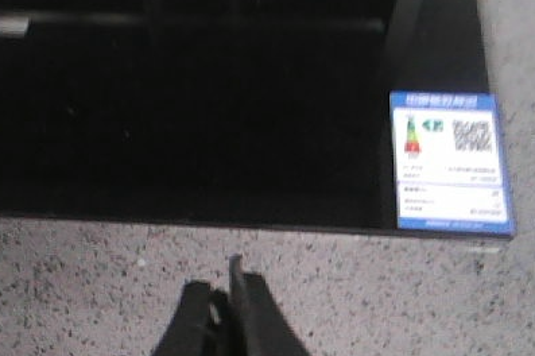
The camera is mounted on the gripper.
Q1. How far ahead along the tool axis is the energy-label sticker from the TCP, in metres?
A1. 0.174 meters

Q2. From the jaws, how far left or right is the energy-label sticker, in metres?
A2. 0.099 meters right

